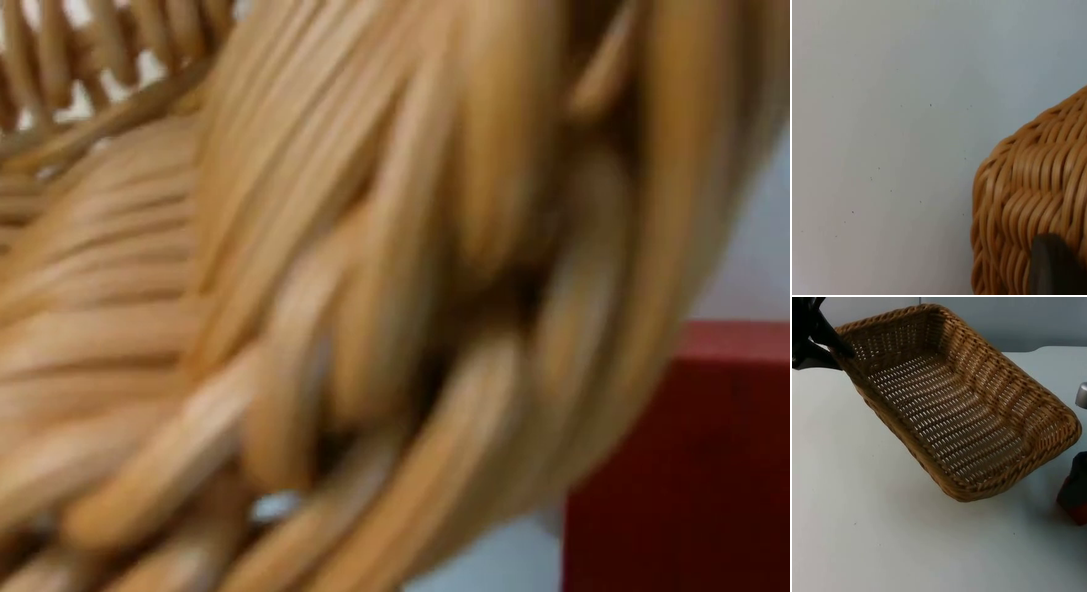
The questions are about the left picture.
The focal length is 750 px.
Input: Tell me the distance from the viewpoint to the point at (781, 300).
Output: Its depth is about 15.0 cm.
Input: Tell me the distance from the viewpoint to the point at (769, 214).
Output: Its depth is about 15.1 cm.
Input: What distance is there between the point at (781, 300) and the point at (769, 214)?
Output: 1.7 cm or so.
